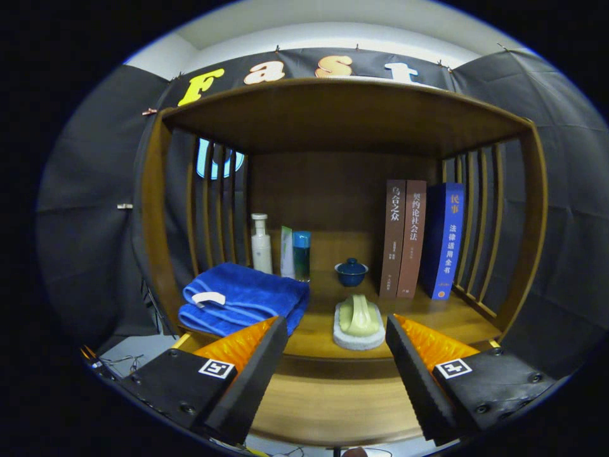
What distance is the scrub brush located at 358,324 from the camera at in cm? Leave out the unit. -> 24.1
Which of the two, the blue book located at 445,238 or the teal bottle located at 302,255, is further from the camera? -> teal bottle
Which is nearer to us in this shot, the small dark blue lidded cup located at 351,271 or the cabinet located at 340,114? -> cabinet
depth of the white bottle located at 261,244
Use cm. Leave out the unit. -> 45.7
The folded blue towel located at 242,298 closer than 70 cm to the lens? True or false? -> true
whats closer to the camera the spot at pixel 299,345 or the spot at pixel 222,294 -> spot at pixel 299,345
